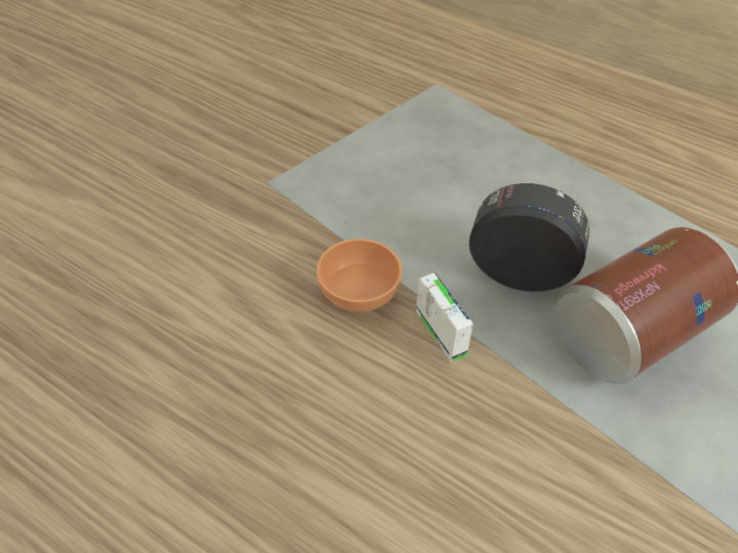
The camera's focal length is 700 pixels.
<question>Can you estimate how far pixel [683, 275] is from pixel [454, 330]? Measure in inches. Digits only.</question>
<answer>6</answer>
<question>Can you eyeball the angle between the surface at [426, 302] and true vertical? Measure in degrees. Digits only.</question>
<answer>0</answer>
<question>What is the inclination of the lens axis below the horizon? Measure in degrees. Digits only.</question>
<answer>48</answer>
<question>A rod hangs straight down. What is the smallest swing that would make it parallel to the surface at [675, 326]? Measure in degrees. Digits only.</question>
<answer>31</answer>
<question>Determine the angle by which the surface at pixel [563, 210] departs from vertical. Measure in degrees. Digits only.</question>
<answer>65</answer>
